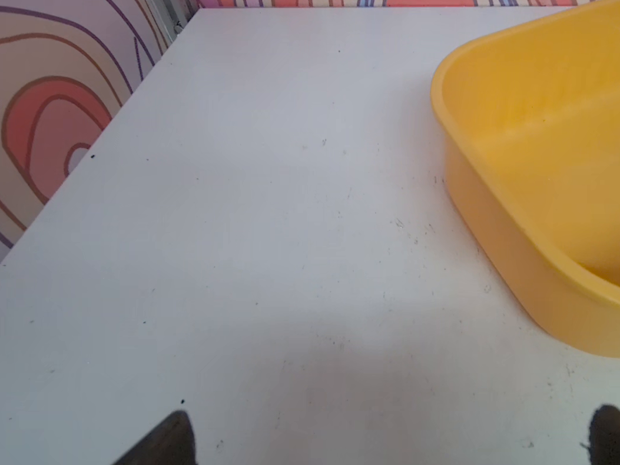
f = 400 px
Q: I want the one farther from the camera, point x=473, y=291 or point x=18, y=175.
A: point x=18, y=175
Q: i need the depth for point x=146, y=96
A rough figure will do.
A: 35 centimeters
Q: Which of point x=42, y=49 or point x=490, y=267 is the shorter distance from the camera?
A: point x=490, y=267
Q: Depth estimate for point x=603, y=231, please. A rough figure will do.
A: 18 centimeters
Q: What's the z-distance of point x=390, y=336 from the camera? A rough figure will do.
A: 19 centimeters
